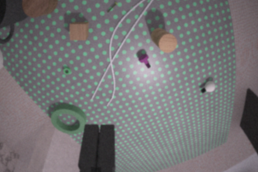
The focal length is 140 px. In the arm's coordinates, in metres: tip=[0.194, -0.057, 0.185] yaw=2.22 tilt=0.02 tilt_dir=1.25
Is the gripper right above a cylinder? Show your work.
Cylinder: at (163, 40)
Where the gripper would land: (107, 44)
Gap right in the picture ≈ 0.104 m
Gap up in the picture ≈ 0.030 m
Picture right, in the arm's axes = (cos(yaw), sin(yaw)) = (cos(2.22), sin(2.22)) = (-0.605, 0.797)
Picture up, in the arm's axes = (-sin(yaw), cos(yaw)) = (-0.797, -0.605)
Move = gap right × picture right + gap up × picture up = 0.104 × (-0.605, 0.797) + 0.030 × (-0.797, -0.605) = (-0.087, 0.065) m
Goal = tip + move = (0.194, -0.057) + (-0.087, 0.065) = (0.107, 0.008) m
Length of the move = √((-0.087)² + 0.065²) = 0.109 m
Lined up (within 0.02 m)? 0.109 ≥ 0.02, so no
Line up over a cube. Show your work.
Cube: at (79, 30)
Where the gripper would land: (107, 44)
Gap right in the picture ≈ -0.053 m
Gap up in the picture ≈ 0.040 m
Picture right, in the arm's axes = (cos(yaw), sin(yaw)) = (cos(2.22), sin(2.22)) = (-0.605, 0.797)
Picture up, in the arm's axes = (-sin(yaw), cos(yaw)) = (-0.797, -0.605)
Move = gap right × picture right + gap up × picture up = -0.053 × (-0.605, 0.797) + 0.040 × (-0.797, -0.605) = (0.000, -0.066) m
Goal = tip + move = (0.194, -0.057) + (0.000, -0.066) = (0.194, -0.123) m
Length of the move = √(0.000² + (-0.066)²) = 0.066 m
Lined up to begin with (within 0.02 m)? 0.066 ≥ 0.02, so no
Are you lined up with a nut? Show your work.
Nut: at (66, 72)
Where the gripper would land: (107, 44)
Gap right in the picture ≈ -0.102 m
Gap up in the picture ≈ -0.063 m
Picture right, in the arm's axes = (cos(yaw), sin(yaw)) = (cos(2.22), sin(2.22)) = (-0.605, 0.797)
Picture up, in the arm's axes = (-sin(yaw), cos(yaw)) = (-0.797, -0.605)
Move = gap right × picture right + gap up × picture up = -0.102 × (-0.605, 0.797) + (-0.063) × (-0.797, -0.605) = (0.112, -0.043) m
Goal = tip + move = (0.194, -0.057) + (0.112, -0.043) = (0.306, -0.100) m
Length of the move = √(0.112² + (-0.043)²) = 0.120 m
Lined up (within 0.02 m)? 0.120 ≥ 0.02, so no
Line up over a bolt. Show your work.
Bolt: at (144, 59)
Where the gripper would land: (107, 44)
Gap right in the picture ≈ 0.081 m
Gap up in the picture ≈ -0.026 m
Picture right, in the arm's axes = (cos(yaw), sin(yaw)) = (cos(2.22), sin(2.22)) = (-0.605, 0.797)
Picture up, in the arm's axes = (-sin(yaw), cos(yaw)) = (-0.797, -0.605)
Move = gap right × picture right + gap up × picture up = 0.081 × (-0.605, 0.797) + (-0.026) × (-0.797, -0.605) = (-0.028, 0.080) m
Goal = tip + move = (0.194, -0.057) + (-0.028, 0.080) = (0.166, 0.023) m
Length of the move = √((-0.028)² + 0.080²) = 0.085 m
Lined up to begin with (within 0.02 m)? 0.085 ≥ 0.02, so no
